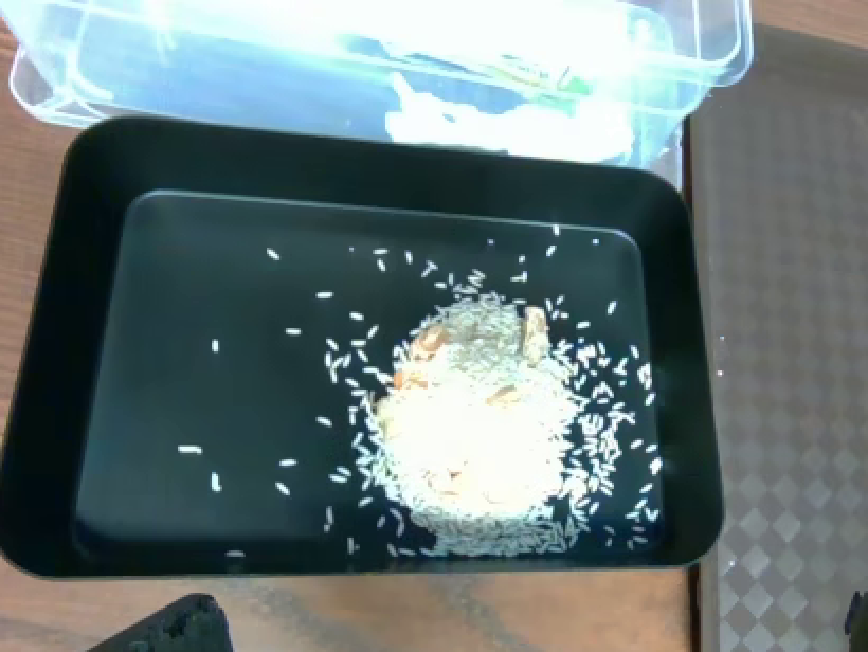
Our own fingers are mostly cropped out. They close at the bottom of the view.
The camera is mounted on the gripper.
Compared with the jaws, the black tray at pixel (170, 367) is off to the left.
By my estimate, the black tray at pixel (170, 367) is 29.3 cm from the camera.
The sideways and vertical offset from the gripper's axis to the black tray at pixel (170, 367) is 15.6 cm left and 5.1 cm down.
